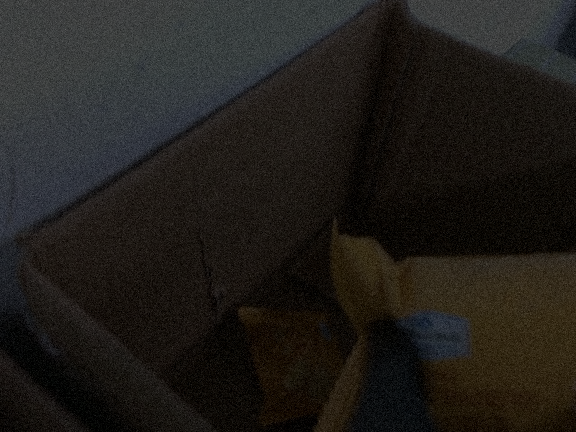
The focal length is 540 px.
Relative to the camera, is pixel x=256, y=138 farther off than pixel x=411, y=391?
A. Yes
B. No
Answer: A.
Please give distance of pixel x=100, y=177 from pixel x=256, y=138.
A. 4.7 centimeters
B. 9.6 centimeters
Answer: B.
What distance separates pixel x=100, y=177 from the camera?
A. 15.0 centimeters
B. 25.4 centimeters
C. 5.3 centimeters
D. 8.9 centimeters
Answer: B.
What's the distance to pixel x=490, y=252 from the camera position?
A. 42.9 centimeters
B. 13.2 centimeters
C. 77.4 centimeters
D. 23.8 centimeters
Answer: A.
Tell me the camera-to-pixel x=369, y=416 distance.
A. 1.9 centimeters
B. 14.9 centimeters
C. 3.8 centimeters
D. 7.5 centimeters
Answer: D.
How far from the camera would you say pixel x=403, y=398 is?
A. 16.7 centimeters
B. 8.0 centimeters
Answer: B.
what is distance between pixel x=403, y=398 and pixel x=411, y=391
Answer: 0.3 centimeters
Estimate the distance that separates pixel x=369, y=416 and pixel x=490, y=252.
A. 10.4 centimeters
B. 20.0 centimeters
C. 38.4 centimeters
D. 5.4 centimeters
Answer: C.
